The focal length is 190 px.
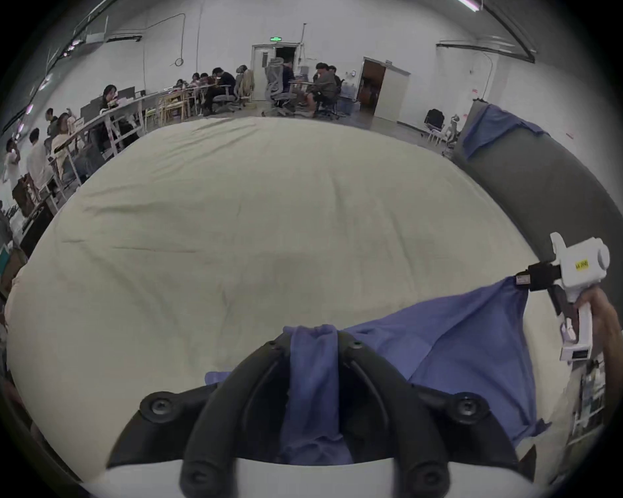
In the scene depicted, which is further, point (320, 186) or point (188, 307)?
point (320, 186)

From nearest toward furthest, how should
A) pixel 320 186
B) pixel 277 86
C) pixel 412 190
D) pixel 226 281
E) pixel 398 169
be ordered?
pixel 226 281 < pixel 320 186 < pixel 412 190 < pixel 398 169 < pixel 277 86

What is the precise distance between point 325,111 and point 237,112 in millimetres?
1953

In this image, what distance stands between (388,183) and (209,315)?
0.513 metres

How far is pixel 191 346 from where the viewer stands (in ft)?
0.541

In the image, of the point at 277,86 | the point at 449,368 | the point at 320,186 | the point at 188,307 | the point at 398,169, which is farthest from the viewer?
the point at 277,86

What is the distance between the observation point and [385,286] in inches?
10.12

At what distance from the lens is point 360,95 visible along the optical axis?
5.058m

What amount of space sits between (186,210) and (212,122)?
0.765m

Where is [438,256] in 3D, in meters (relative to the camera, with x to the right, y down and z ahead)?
(0.247, 0.015, 0.316)

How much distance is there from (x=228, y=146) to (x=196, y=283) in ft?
1.657

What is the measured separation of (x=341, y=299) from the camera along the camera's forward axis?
0.772ft

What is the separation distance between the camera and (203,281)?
221 millimetres

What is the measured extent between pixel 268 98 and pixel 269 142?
323.1 centimetres

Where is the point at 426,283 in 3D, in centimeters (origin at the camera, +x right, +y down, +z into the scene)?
(18.9, 5.6, 27.0)

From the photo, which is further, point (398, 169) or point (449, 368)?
point (398, 169)

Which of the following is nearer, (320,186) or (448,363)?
(448,363)

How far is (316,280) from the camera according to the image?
249 millimetres

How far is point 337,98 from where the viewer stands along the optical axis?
3.164 meters

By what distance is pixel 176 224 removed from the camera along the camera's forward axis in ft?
0.907

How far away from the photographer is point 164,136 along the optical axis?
2.061 ft

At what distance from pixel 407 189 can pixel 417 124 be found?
7728 millimetres

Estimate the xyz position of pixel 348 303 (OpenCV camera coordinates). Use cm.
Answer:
(4.8, 7.0, 23.2)
